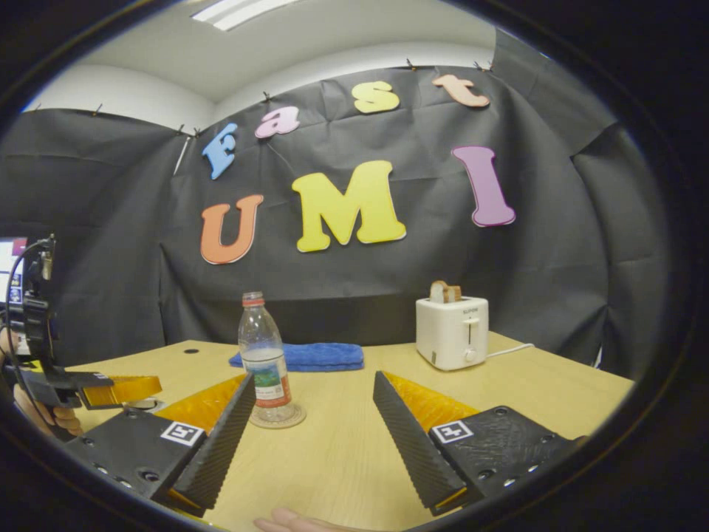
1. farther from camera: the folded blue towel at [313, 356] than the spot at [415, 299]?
no
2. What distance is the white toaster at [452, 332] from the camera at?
43.9cm
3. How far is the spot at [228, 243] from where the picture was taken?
86.0cm
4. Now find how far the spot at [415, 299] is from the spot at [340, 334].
26.3cm
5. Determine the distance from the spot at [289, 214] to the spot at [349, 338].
52.7cm
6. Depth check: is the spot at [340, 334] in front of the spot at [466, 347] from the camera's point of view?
no
